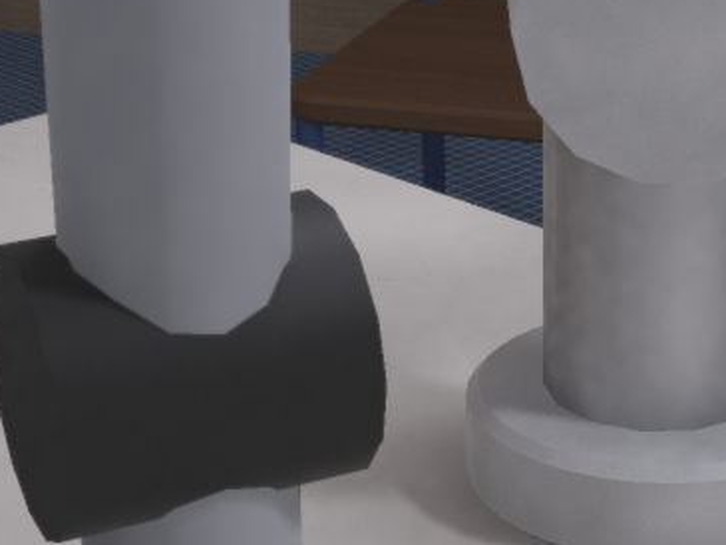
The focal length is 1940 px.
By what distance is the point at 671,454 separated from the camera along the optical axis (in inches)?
23.55

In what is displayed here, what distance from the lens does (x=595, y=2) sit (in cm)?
54.5

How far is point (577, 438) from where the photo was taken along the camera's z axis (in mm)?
610

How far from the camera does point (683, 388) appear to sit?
60.7 centimetres

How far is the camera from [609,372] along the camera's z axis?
0.611 meters

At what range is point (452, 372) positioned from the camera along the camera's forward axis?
0.739 m

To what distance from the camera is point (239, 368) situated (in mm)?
332

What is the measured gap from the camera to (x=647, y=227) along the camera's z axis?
1.925 feet

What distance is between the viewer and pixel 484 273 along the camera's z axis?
0.830 m
